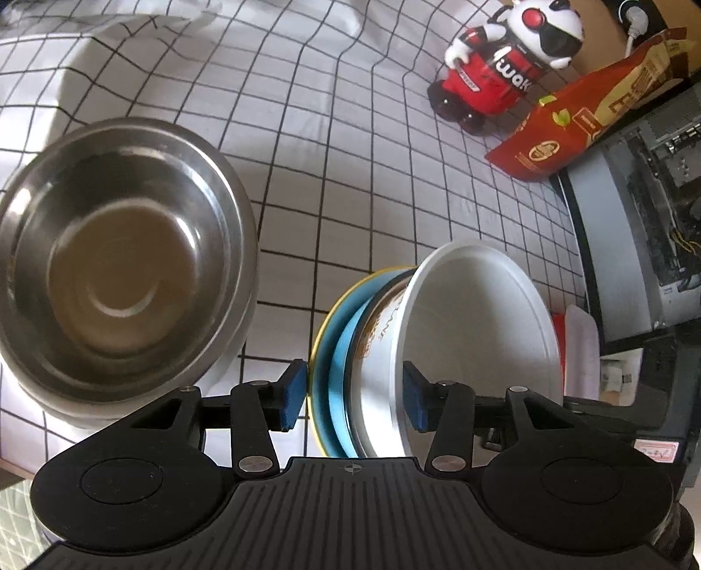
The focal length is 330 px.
**Question:** Which is further into the scene, the white black-gridded cloth at [351, 176] or the point at [157, 259]?
**Answer:** white black-gridded cloth at [351, 176]

**Question:** Is the point at [606, 208] nearer to the camera than the point at [107, 267], or the other way round?
**Answer:** point at [107, 267]

**Question:** i need the depth for the point at [574, 93]
[inches] Digits only.
**Answer:** 10.3

**Question:** How far away from the viewer does the point at [203, 71] sit (inches)? Digits only.
**Answer:** 9.9

**Question:** i need the depth for the point at [280, 334]
[inches] Digits only.
**Answer:** 9.0

**Question:** How far back from the lens is the point at [515, 82] (inches)? Digits only.
**Answer:** 11.6

